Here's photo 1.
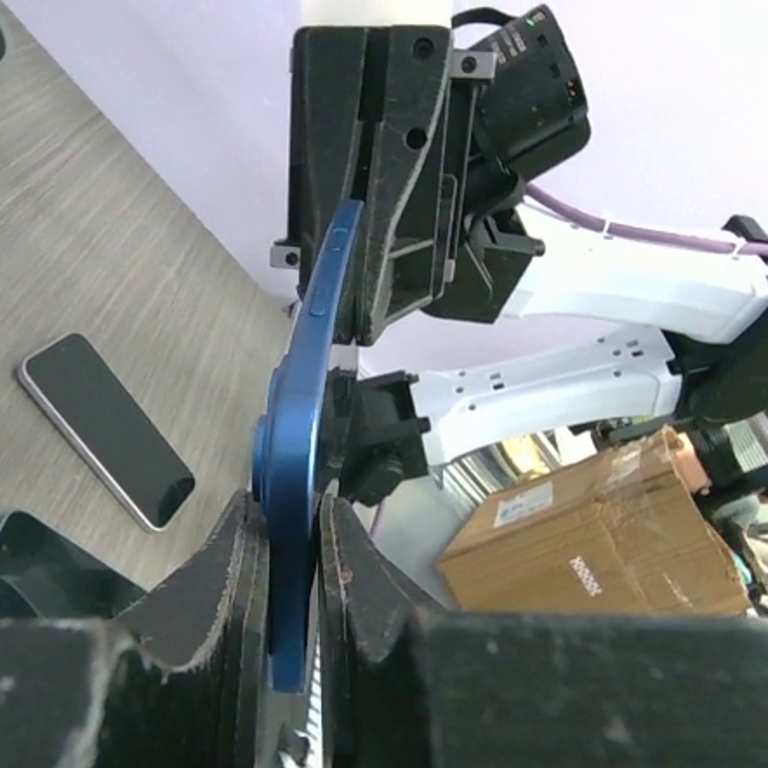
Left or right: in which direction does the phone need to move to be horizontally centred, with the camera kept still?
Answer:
Right
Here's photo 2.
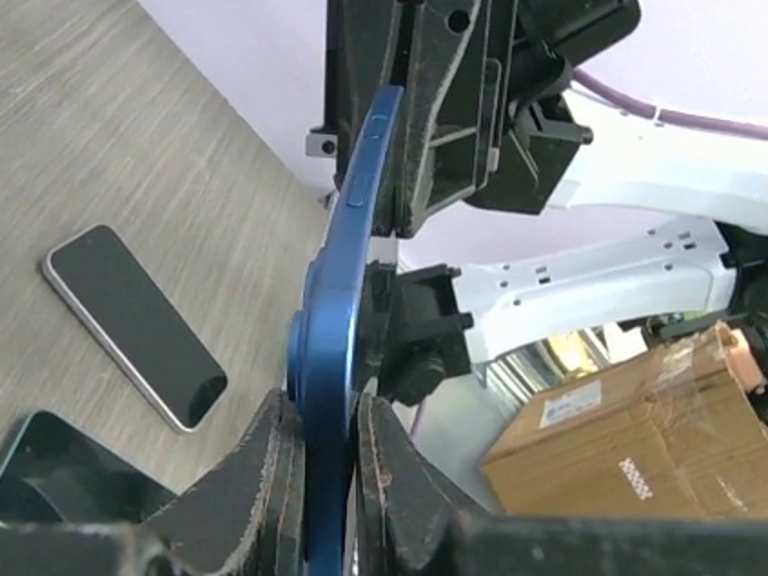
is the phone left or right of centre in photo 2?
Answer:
Left
